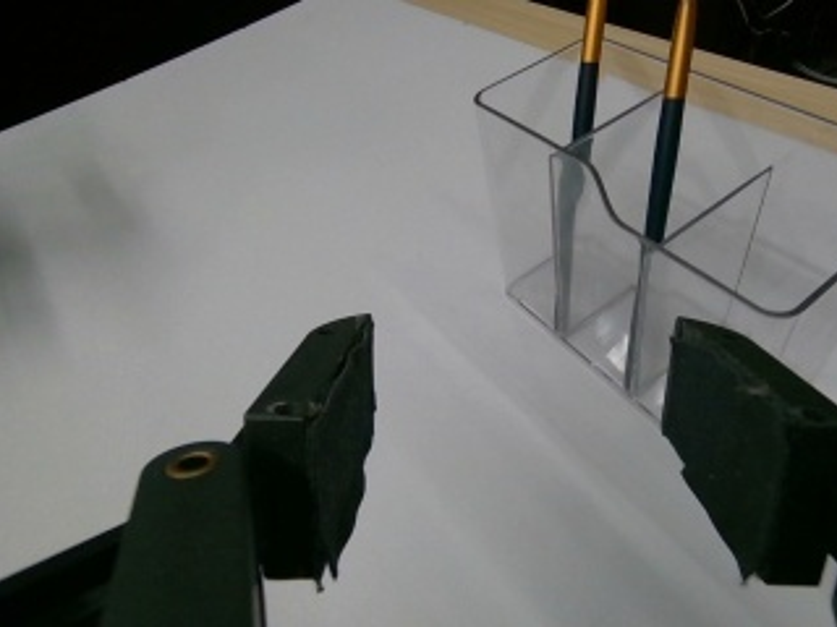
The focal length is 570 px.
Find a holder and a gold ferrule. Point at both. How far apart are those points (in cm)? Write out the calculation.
Holder: at (793, 189), depth ≈ 18.4 cm
Gold ferrule: at (683, 43), depth ≈ 18.2 cm
Gap in the image plane ≈ 5.9 cm
Depth gap = 18.4 - 18.2 = 0.2 cm
Distance = √(gap in the image plane² + depth gap²) = √(5.9² + 0.2²) = 5.9 cm
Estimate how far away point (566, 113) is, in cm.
23.3
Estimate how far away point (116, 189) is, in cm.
40.2
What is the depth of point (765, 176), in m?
0.185
